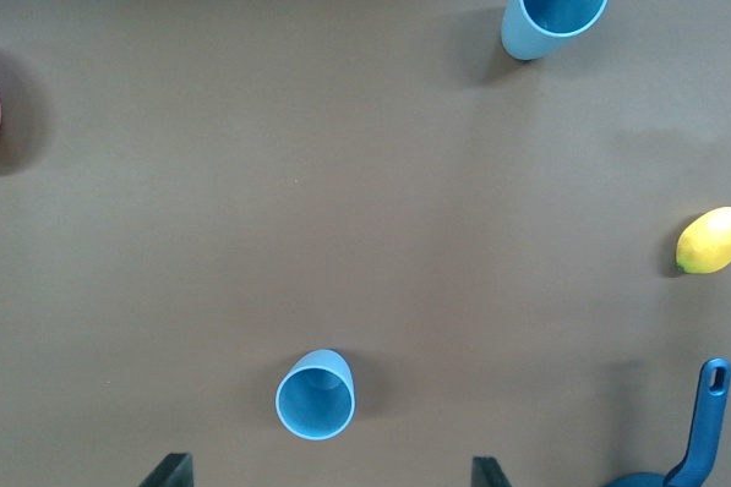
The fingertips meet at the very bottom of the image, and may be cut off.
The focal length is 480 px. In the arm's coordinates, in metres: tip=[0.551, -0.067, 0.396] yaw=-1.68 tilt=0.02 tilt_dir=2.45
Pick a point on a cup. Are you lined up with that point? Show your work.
Cup: pixel (314, 398)
Where the gripper would land: (359, 300)
Error right in the picture ≈ -0.053 m
Error up in the picture ≈ -0.108 m
Picture right, in the arm's axes = (cos(yaw), sin(yaw)) = (cos(-1.68), sin(-1.68)) = (-0.109, -0.994)
Picture up, in the arm's axes = (-sin(yaw), cos(yaw)) = (0.994, -0.109)
Move = error right * picture right + error up * picture up = -0.053 * (-0.109, -0.994) + (-0.108) * (0.994, -0.109) = (-0.102, 0.064) m
New position = tip + move = (0.551, -0.067) + (-0.102, 0.064) = (0.449, -0.003) m
Distance to move = sqrt((-0.102)^2 + 0.064^2) = 0.120 m
Lined up (within 0.02 m)? 0.120 >= 0.02, so no
